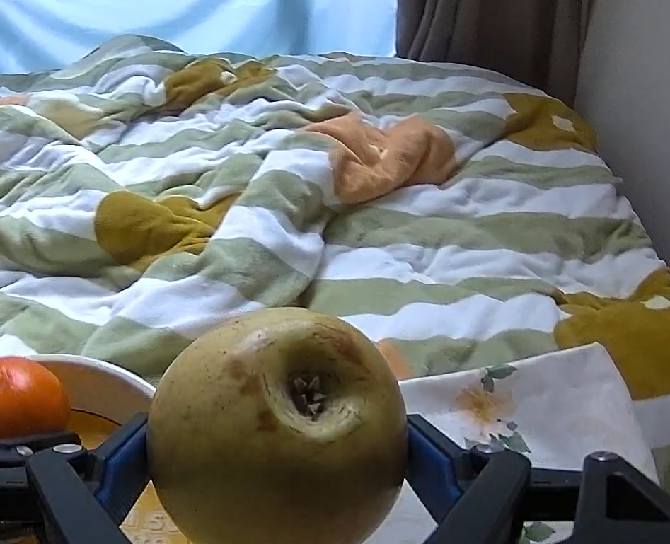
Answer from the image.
Query: Report the depth value at point <186, 471>. Roughly is fine.
Result: 4in
Query: Does the gap between the lens and point <22, 30> exceed 33in?
Result: Yes
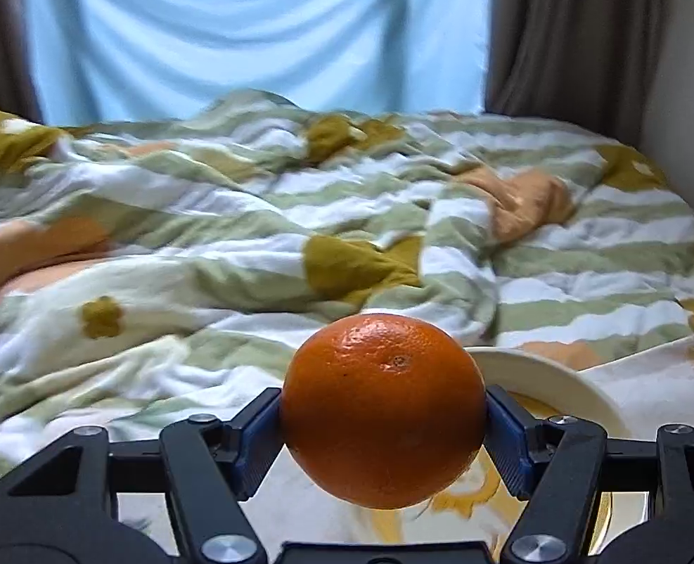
Query: Report the depth value at point <541, 76>. Roughly is fine.
Result: 49in
Query: Does the gap between the lens and point <522, 300> exceed 50in?
Result: No
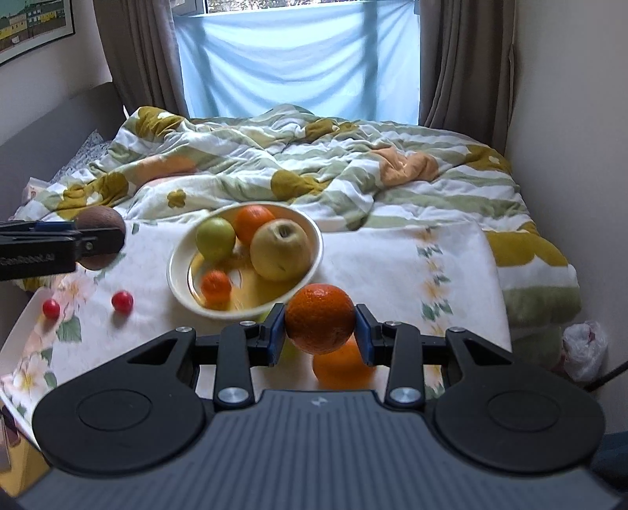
Query: Report the depth value at point <244, 260>. Roughly is fine.
Result: 15in
Query: Does the gap between the lens and point <510, 50> exceed 20in?
Result: Yes
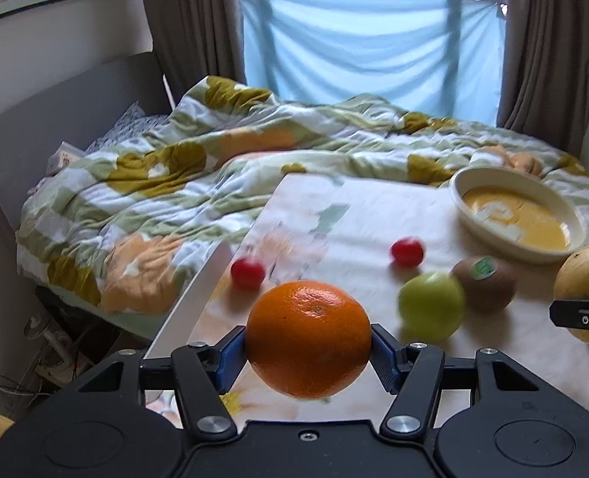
Query: Report the depth value at point <198, 15>. Roughly is fine.
Result: 47in
Query: Does the gap between the lens and point <341, 126> exceed 80in?
Result: No
